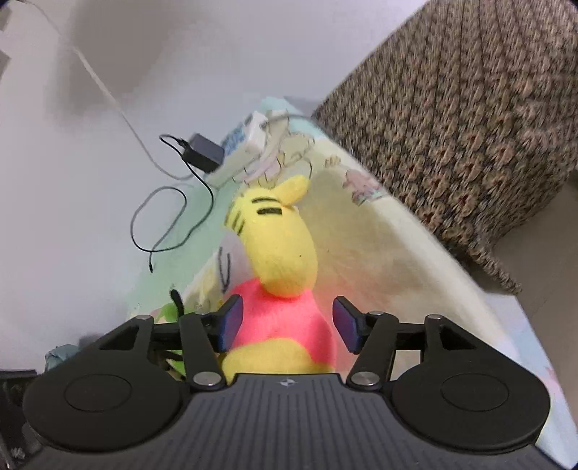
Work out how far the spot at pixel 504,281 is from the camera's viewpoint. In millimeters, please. Somewhere near 316mm.
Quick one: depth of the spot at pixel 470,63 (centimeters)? 31.3cm, roughly.
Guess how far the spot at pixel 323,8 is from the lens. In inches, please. I'd say 17.4in.
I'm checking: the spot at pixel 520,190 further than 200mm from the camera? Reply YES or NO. YES
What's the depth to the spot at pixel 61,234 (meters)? The depth is 0.561m.
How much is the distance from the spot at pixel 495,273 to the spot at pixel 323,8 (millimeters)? My estimate is 616mm.
